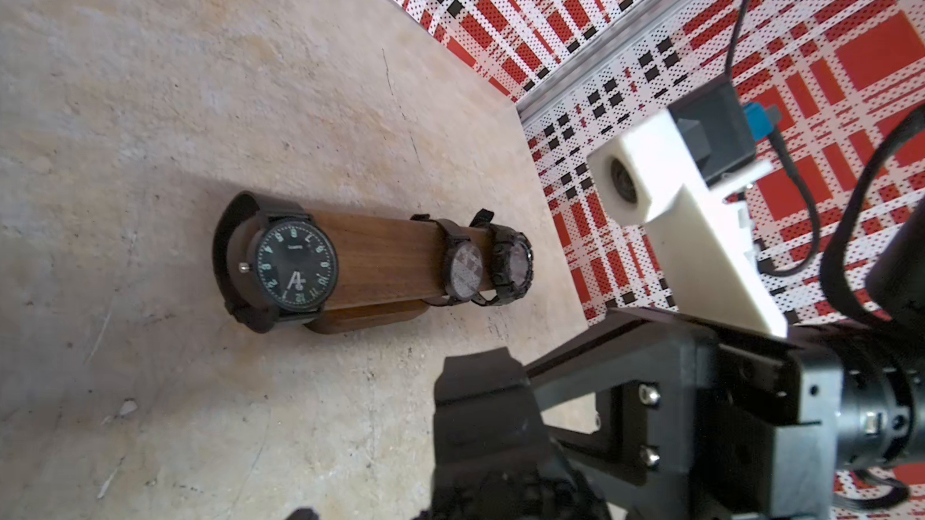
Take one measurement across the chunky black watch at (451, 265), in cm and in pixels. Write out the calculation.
Physical span ≈ 5.8 cm
Edges: (443, 219), (458, 303)
Apparent span = √((458 - 443)² + (303 - 219)²) = 85 px
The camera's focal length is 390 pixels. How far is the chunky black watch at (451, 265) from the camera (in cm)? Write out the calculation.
Distance = focal length · physical span / apparent span = 390 · 5.8 / 85 = 26.6 cm
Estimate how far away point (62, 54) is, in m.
0.213
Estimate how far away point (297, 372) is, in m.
0.254
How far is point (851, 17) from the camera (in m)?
0.547
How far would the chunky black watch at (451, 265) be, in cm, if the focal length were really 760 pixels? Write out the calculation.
Distance = focal length · physical span / apparent span = 760 · 5.8 / 85 = 51.9 cm
